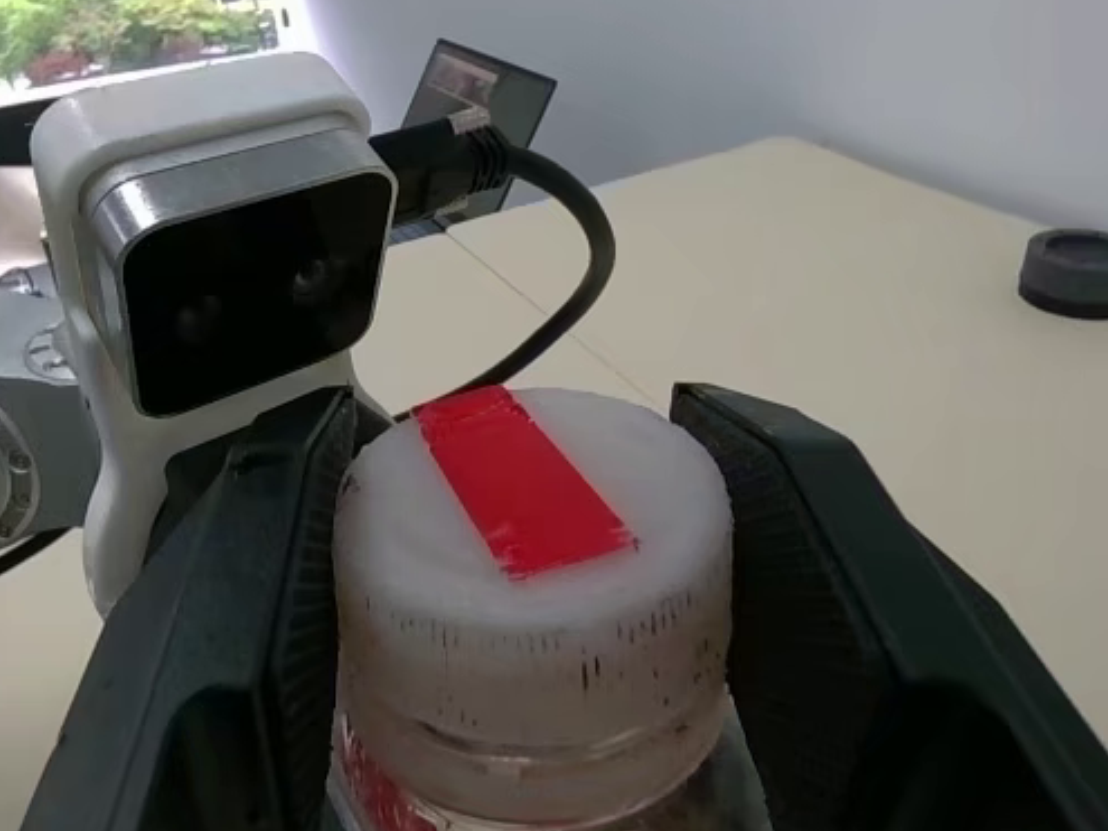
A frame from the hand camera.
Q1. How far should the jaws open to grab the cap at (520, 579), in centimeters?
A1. 3.4 cm.

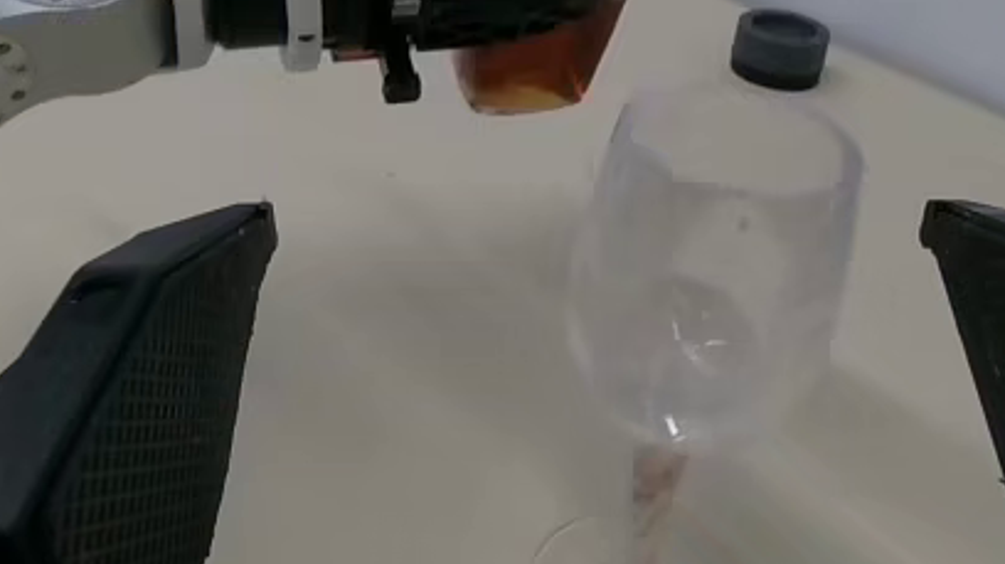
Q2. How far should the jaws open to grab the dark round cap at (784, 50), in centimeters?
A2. 5.8 cm.

